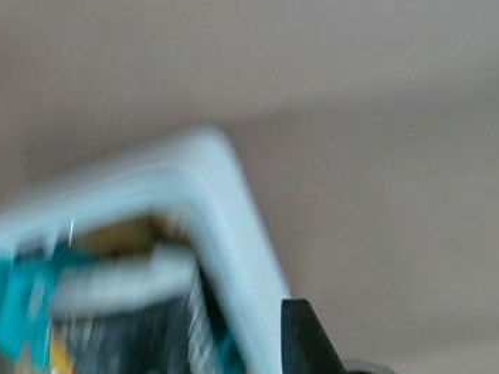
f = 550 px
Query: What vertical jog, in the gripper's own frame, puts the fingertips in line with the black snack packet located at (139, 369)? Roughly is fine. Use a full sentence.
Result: The TCP, moving up or down in the gripper's own frame to center on the black snack packet located at (139, 369), needs to go 6 centimetres down.
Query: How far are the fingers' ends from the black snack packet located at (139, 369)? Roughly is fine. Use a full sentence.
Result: Measured from the fingertips, the black snack packet located at (139, 369) is 9 centimetres away.
